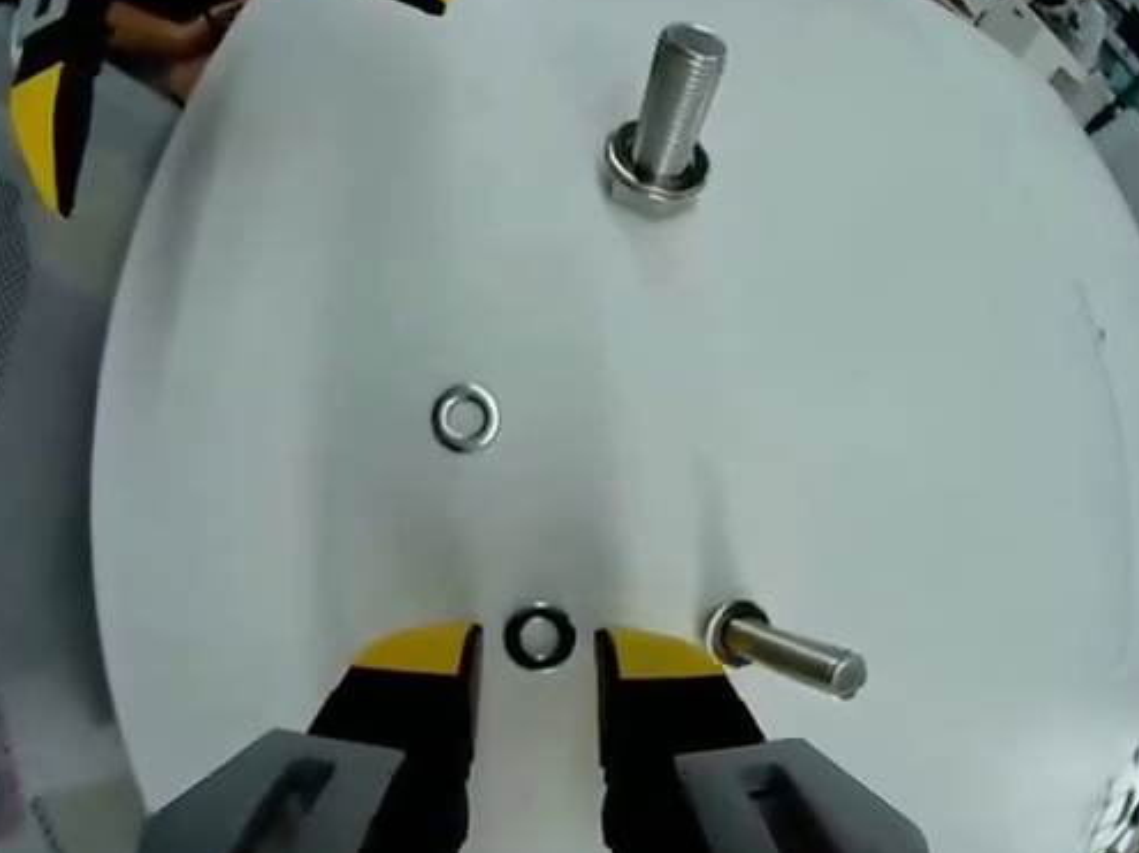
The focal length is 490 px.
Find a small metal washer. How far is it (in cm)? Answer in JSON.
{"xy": [468, 394], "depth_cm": 14.0}
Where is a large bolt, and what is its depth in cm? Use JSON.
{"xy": [656, 164], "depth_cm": 13.6}
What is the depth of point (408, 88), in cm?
17.7
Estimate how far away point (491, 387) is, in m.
0.14
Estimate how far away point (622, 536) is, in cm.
13.0
